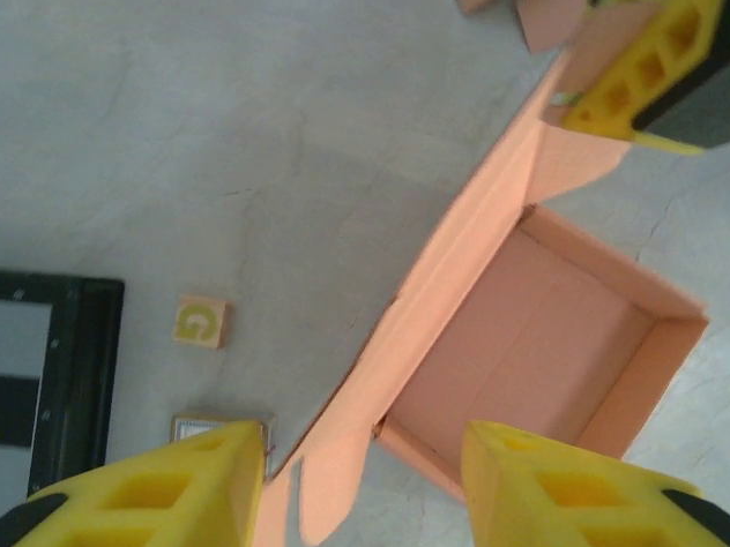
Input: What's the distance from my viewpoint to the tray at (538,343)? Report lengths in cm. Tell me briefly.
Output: The z-distance from the camera to the tray at (538,343) is 27.4 cm.
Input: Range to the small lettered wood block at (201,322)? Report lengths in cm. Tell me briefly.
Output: The range from the camera to the small lettered wood block at (201,322) is 27.4 cm.
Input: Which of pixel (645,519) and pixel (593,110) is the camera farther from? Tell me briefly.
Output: Between pixel (645,519) and pixel (593,110), the greater distance from the camera belongs to pixel (593,110).
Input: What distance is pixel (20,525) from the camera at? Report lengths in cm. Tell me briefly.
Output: The z-distance from the camera to pixel (20,525) is 5.6 cm.
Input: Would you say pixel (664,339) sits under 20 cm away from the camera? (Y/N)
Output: N
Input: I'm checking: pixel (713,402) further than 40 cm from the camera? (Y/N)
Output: N
